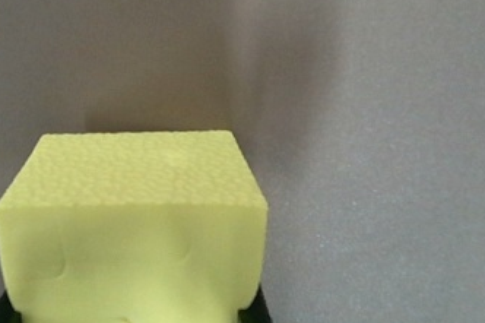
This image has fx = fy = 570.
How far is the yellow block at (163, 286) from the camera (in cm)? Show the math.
Actual size ≈ 5.7 cm
Edges: (7, 290), (257, 285)
Size in pixels = √((257 - 7)² + (290 - 285)²) = 250 px
Distance = focal length × actual size / size in pixels = 570 × 5.7 / 250 = 13.0 cm
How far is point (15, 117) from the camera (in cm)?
18.9
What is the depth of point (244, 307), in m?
0.133
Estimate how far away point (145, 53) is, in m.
0.176
